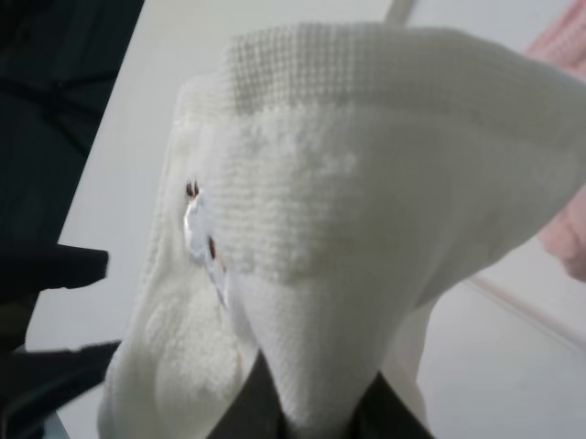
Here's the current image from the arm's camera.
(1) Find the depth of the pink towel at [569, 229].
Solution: around 29.3cm
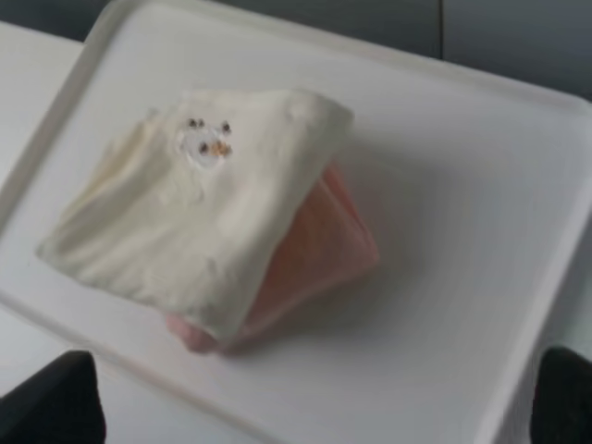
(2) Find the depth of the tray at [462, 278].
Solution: around 32.0cm
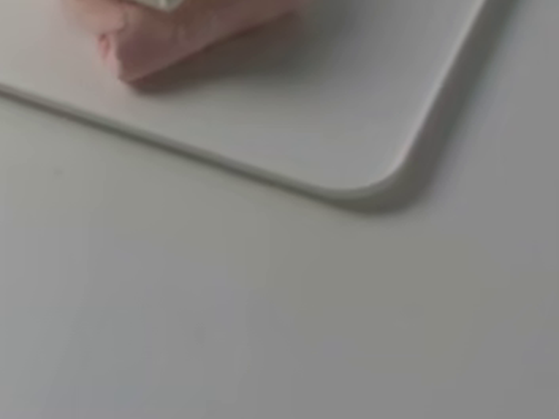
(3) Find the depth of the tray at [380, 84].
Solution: around 53.0cm
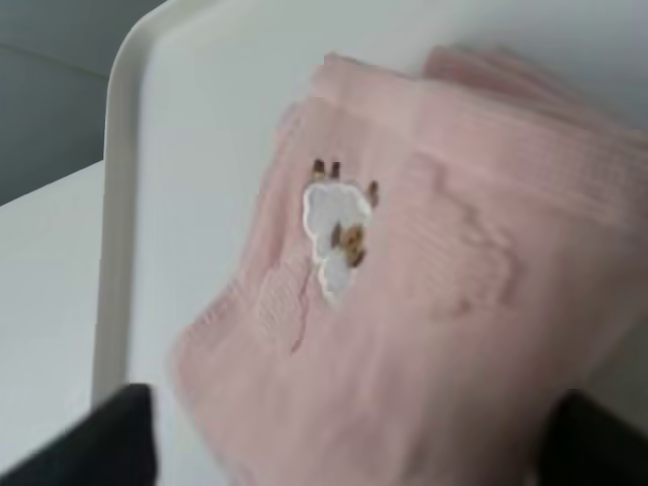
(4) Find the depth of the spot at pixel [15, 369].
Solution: around 35.8cm
